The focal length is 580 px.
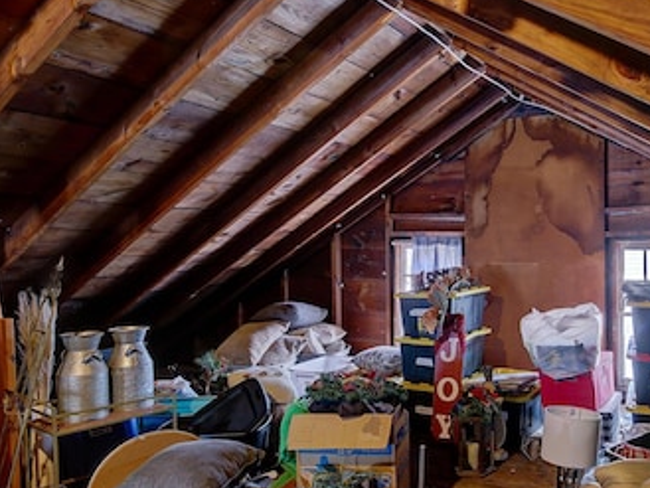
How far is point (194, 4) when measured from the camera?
284 centimetres

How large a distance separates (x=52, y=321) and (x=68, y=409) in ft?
1.88

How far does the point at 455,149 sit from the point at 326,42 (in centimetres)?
254

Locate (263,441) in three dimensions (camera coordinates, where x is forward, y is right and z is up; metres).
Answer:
(3.92, -0.37, -1.31)

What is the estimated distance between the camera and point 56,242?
4.15 m

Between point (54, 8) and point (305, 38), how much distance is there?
47.9 inches

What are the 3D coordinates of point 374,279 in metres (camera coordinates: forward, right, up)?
(5.94, 0.54, -0.37)

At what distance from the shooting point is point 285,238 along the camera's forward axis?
577 centimetres

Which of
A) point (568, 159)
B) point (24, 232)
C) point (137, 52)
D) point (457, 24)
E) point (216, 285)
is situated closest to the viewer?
point (457, 24)

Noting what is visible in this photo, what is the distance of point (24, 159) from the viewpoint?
3463 millimetres

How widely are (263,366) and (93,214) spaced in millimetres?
1899

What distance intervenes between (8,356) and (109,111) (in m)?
1.48

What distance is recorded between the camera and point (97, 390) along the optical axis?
364cm

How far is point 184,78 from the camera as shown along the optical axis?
3.03 metres

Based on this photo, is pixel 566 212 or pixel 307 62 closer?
pixel 307 62

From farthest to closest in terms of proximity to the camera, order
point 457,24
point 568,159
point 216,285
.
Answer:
point 216,285 → point 568,159 → point 457,24

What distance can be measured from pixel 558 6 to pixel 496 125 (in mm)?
4476

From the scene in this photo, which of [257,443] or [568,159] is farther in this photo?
[568,159]

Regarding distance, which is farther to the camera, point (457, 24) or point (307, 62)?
point (307, 62)

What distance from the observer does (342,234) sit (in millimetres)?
6126

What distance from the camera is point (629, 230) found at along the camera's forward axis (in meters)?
4.70

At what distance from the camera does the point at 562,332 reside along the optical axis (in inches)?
150

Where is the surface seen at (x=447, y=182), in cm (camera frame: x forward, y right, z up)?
(564, 124, 61)
